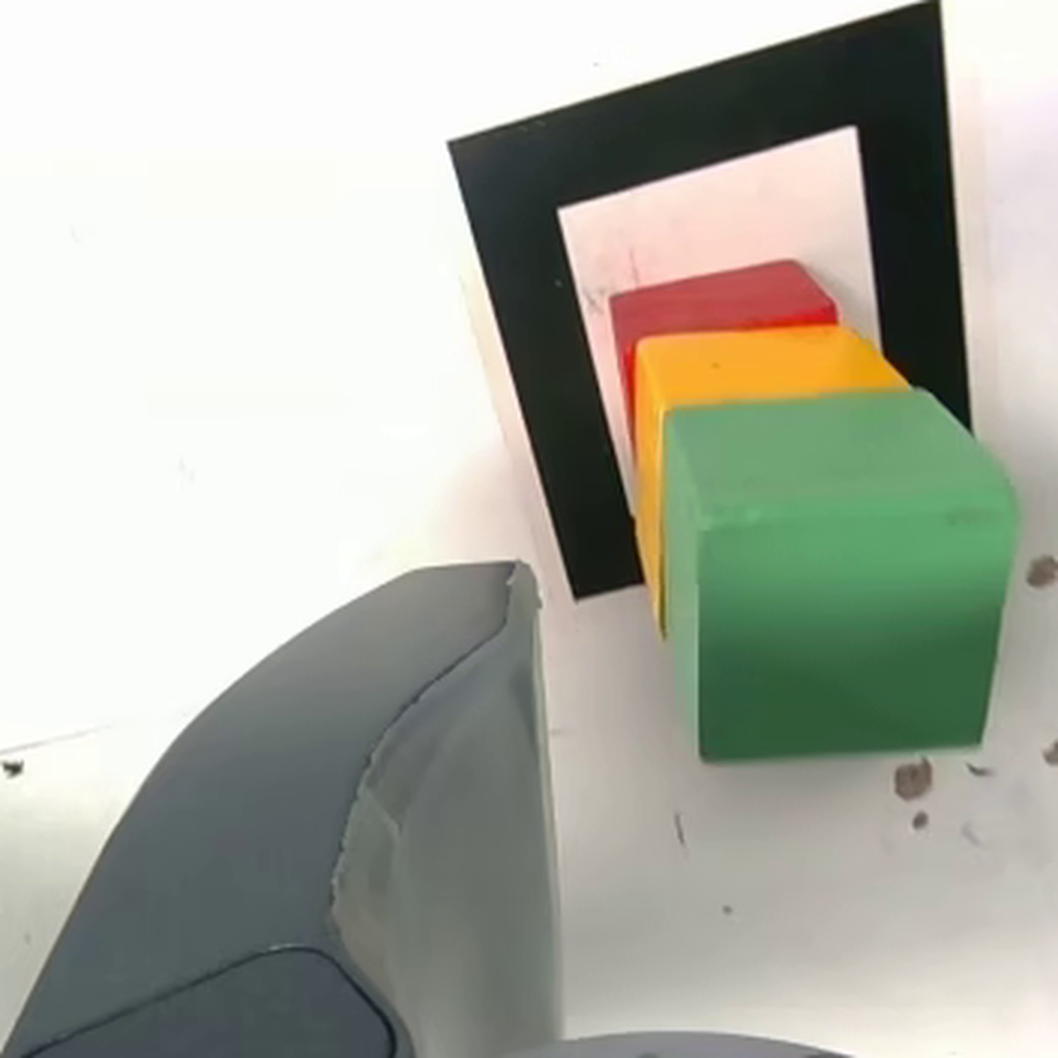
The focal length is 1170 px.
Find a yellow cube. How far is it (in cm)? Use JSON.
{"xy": [714, 367], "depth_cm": 19.3}
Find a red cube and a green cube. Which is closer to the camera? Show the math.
Red cube: at (759, 298), depth ≈ 22.3 cm
Green cube: at (840, 529), depth ≈ 14.4 cm
Comparison: 14.4 < 22.3
Answer: green cube
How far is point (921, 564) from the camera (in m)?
0.146
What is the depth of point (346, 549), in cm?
27.6
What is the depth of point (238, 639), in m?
0.288
